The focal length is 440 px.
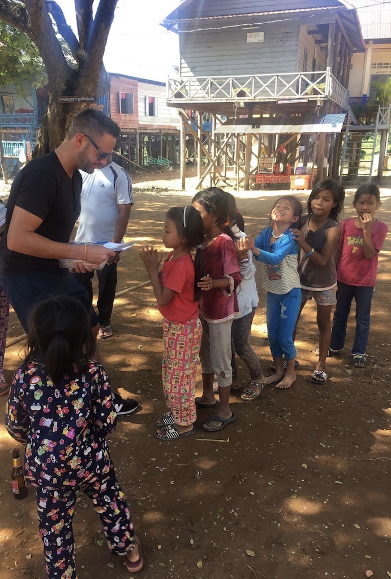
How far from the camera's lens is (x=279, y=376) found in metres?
3.76

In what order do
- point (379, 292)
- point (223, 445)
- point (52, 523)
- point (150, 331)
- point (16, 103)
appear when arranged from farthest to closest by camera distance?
1. point (16, 103)
2. point (379, 292)
3. point (150, 331)
4. point (223, 445)
5. point (52, 523)

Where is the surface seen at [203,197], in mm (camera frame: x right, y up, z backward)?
(53, 583, -2773)

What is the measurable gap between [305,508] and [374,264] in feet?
7.47

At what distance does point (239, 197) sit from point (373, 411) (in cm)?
1333

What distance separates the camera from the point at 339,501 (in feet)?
8.34

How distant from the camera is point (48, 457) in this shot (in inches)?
70.2

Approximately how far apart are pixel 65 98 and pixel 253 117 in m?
13.2

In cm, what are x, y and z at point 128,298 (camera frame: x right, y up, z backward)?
(-89, -12, -586)

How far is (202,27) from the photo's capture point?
16.8 m

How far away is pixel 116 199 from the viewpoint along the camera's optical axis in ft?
13.5

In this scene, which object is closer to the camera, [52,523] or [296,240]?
[52,523]

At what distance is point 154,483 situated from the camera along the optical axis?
268 centimetres

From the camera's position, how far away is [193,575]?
6.86 ft

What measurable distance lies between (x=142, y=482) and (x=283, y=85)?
1627 cm

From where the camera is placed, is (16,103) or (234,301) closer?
(234,301)

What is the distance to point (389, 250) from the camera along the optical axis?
8.18 m

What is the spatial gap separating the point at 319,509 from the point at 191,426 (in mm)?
997

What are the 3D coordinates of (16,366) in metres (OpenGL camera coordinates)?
(-1.63, -0.70, -4.00)

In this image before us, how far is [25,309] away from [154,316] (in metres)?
2.71

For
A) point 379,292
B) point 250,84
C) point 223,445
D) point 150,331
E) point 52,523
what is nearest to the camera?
point 52,523

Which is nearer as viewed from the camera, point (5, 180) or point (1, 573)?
point (1, 573)

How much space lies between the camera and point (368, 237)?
150 inches
